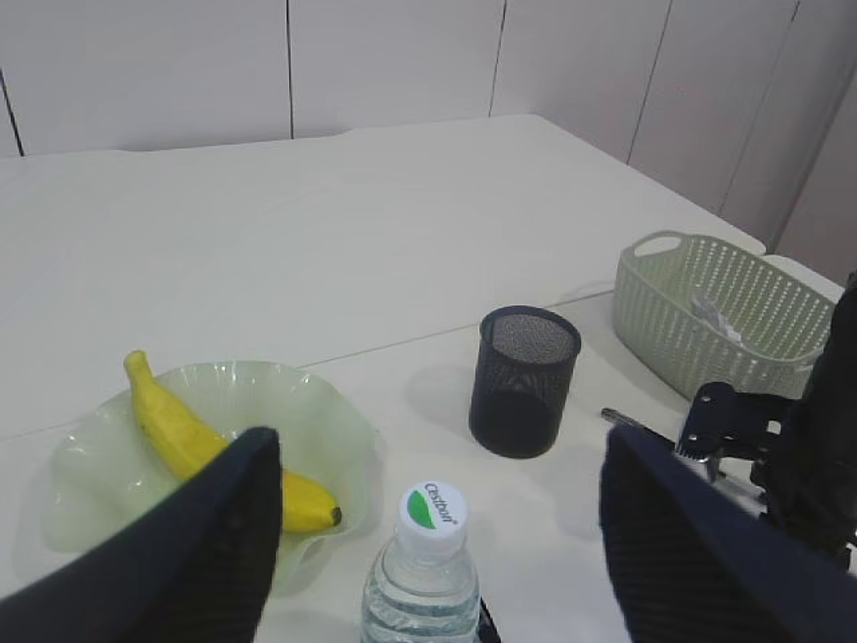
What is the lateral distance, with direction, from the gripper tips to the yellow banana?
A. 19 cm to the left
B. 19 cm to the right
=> A
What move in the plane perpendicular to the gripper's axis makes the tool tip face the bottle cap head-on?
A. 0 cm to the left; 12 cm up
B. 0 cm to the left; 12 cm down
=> B
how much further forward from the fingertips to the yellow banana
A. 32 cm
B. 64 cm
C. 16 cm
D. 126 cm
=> A
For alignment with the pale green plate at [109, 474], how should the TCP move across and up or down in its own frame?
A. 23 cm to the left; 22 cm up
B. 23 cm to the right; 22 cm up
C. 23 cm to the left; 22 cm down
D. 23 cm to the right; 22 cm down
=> C
